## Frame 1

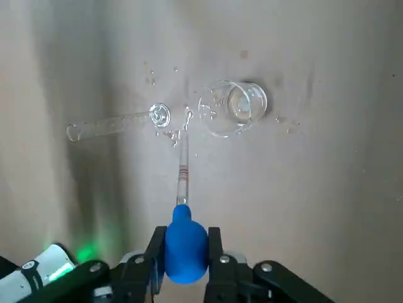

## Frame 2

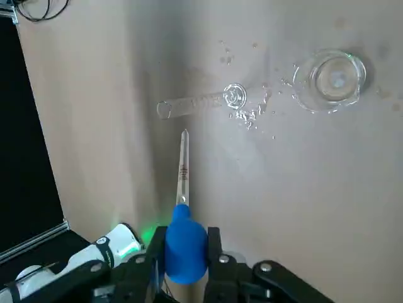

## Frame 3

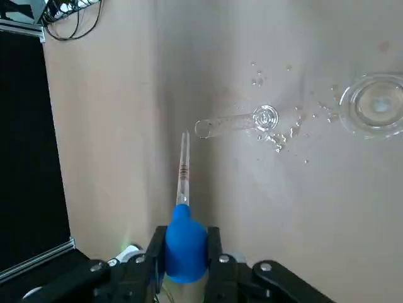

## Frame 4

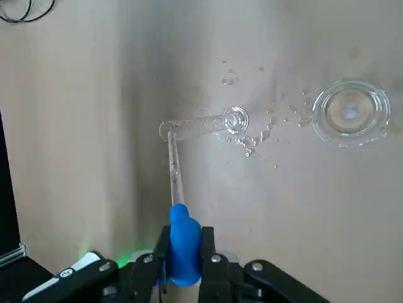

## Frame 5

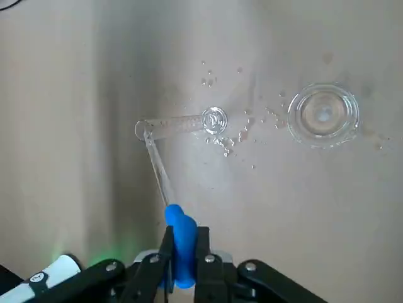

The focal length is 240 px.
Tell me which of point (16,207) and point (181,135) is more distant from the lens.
Point (16,207)
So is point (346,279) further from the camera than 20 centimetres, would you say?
Yes
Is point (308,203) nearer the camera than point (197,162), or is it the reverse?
Point (308,203)
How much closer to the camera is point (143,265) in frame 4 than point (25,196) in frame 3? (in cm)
118.1 centimetres
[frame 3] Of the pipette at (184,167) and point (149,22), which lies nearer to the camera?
The pipette at (184,167)
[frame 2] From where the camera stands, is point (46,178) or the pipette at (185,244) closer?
The pipette at (185,244)
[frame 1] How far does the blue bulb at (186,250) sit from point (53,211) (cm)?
101.3 centimetres
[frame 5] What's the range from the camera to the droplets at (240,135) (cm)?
52.2 centimetres
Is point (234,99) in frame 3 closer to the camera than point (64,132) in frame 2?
Yes
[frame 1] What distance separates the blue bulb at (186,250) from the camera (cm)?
12.8 centimetres
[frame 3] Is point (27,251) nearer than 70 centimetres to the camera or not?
No
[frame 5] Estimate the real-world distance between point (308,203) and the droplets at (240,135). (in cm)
19.3 centimetres
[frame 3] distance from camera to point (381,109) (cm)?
42.6 centimetres
